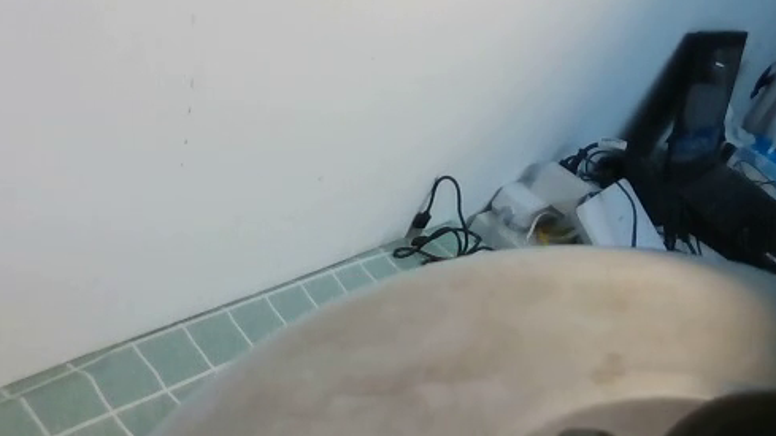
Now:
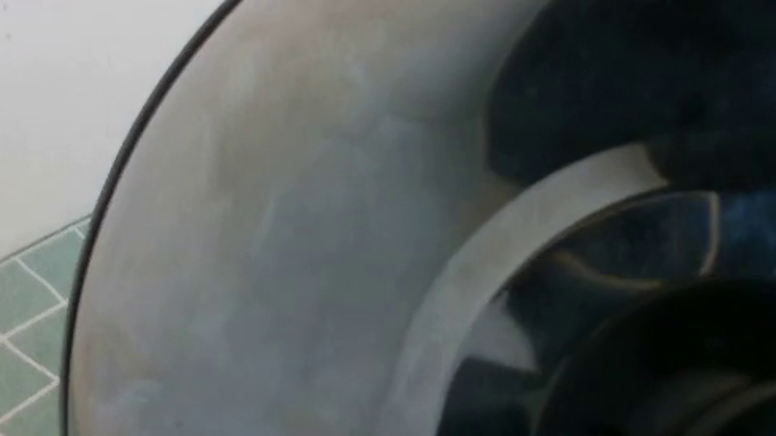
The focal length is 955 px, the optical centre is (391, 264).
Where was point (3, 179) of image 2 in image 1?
[142, 277]
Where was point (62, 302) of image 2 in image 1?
[164, 389]
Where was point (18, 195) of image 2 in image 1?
[148, 291]
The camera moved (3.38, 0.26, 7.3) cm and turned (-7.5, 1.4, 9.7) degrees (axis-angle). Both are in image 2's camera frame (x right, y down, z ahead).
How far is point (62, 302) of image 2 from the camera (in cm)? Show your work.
Same point in image 1: (164, 389)
Lens distortion: small
With the camera's turn undone = (164, 389) rotated by (7.5, -1.4, -9.7) degrees = (156, 302)
Shift in x = 156 - 62 = 94 px
Pixels from centre = 156 - 391 = -235 px
Depth = (focal length * move right - pixels from centre * move ahead) / shift = (955 * 3.38 - (-235) * 7.3) / 94 = (3227.9 - (-1715.5)) / 94 = 4943.4 / 94 = 52.6 cm
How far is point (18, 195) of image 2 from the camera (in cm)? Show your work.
Same point in image 1: (148, 291)
Lens distortion: small
With the camera's turn undone = (148, 291) rotated by (7.5, -1.4, -9.7) degrees = (120, 209)
Shift in x = 120 - 18 = 102 px
Pixels from centre = 120 - 391 = -271 px
Depth = (focal length * move right - pixels from centre * move ahead) / shift = (955 * 3.38 - (-271) * 7.3) / 102 = (3227.9 - (-1978.3)) / 102 = 5206.2 / 102 = 51.0 cm
